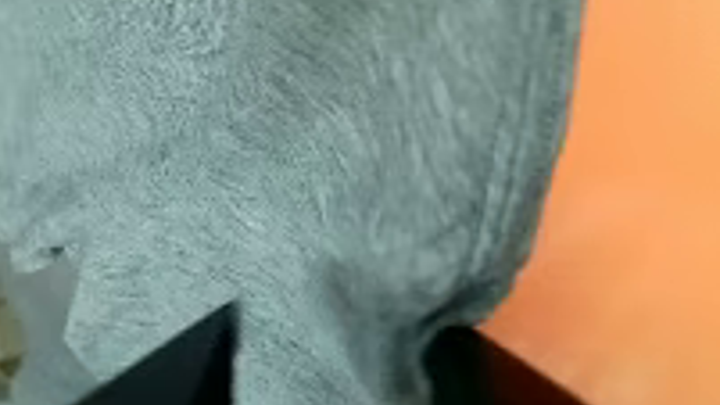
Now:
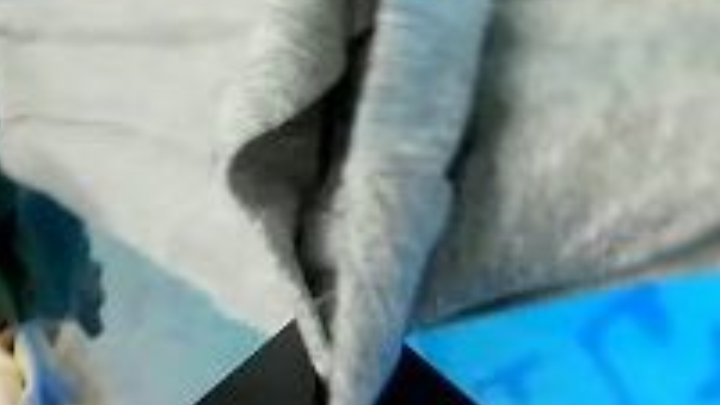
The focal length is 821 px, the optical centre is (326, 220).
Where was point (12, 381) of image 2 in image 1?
out of view
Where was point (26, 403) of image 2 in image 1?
out of view
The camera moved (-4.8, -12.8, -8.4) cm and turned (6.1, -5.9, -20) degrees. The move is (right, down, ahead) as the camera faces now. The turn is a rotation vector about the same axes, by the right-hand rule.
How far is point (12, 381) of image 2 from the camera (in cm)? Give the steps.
In image 1: out of view, so can't triangulate
Depth: about 79.1 cm
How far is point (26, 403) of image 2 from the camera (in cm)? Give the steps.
In image 1: out of view, so can't triangulate
Depth: about 79.7 cm
